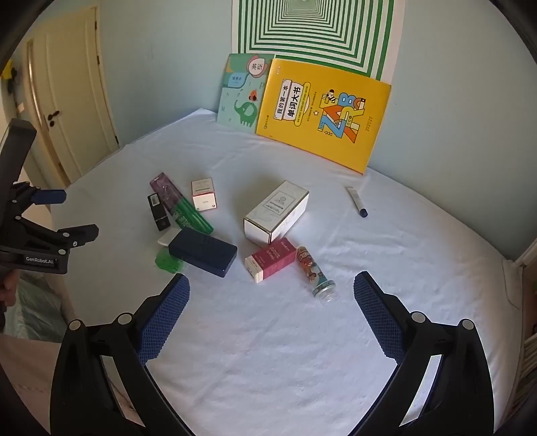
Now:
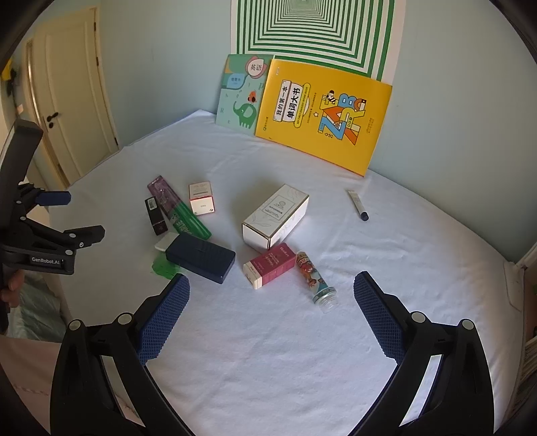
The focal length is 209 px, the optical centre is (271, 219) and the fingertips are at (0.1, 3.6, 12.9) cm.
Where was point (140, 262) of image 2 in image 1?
[143, 257]
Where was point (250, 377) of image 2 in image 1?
[251, 369]
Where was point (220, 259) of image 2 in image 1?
[221, 253]
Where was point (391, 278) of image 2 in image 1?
[389, 273]
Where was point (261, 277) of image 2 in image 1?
[262, 270]
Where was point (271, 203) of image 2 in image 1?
[272, 199]
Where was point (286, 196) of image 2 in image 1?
[287, 192]
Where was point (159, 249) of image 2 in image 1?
[162, 243]
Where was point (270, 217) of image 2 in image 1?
[271, 212]
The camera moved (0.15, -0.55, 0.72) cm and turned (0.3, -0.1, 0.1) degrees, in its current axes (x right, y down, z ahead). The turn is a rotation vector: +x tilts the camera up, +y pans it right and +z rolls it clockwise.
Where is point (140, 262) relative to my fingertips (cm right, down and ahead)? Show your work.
In image 1: (143, 257)
Lens distortion: too large to triangulate
Depth ≈ 26.8 cm
Right of the camera ≈ -20.0 cm
Down from the camera ≈ 6.5 cm
Offset = (right, down, depth) - fingertips = (-20.0, 6.5, 26.8) - (0.1, 3.6, 12.9) = (-20.1, 2.9, 13.9) cm
Is that point where the fingertips would close? no
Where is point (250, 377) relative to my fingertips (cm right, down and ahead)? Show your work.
In image 1: (251, 369)
Lens distortion: too large to triangulate
Depth ≈ 18.0 cm
Right of the camera ≈ -2.3 cm
Down from the camera ≈ 17.4 cm
Offset = (right, down, depth) - fingertips = (-2.3, 17.4, 18.0) - (0.1, 3.6, 12.9) = (-2.4, 13.8, 5.1) cm
Is that point where the fingertips would close? no
